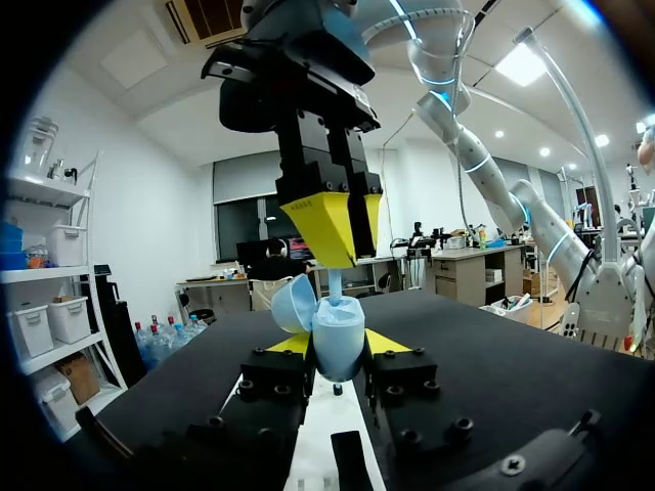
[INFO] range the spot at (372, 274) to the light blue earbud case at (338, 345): 2.68 m
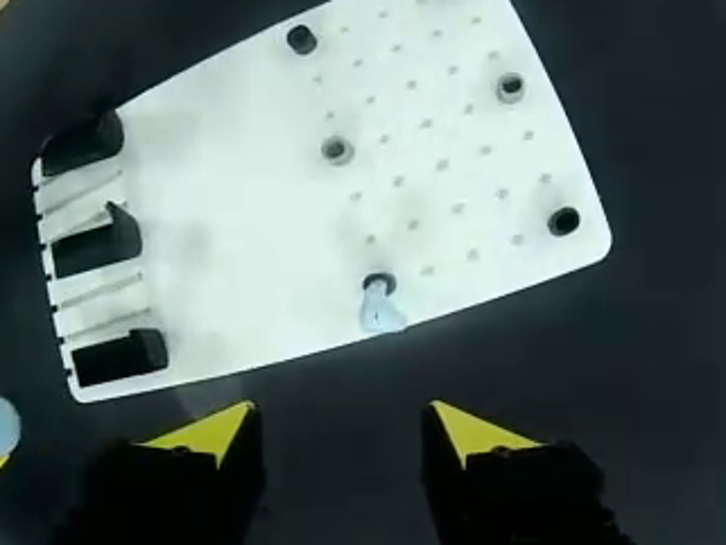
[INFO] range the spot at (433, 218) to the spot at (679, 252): 0.11 m
